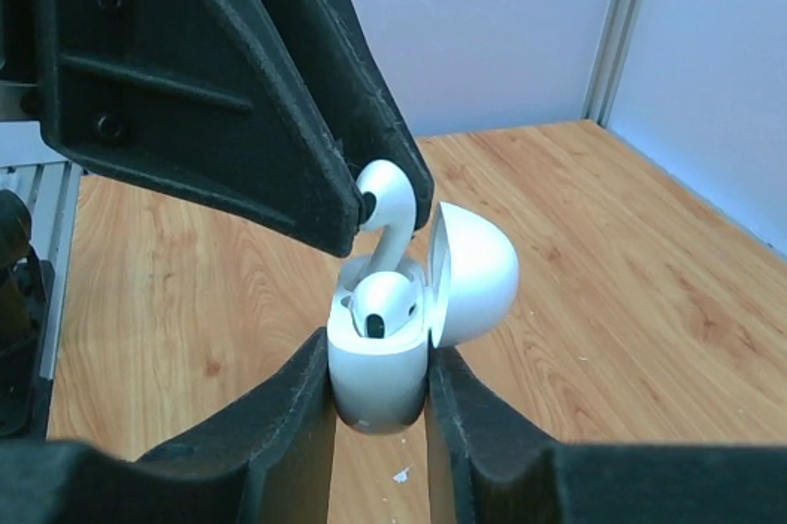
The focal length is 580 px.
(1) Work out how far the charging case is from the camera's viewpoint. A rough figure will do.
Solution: 0.11 m
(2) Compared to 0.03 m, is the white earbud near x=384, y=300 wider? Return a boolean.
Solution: false
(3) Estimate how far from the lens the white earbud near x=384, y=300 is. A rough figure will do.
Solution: 0.12 m
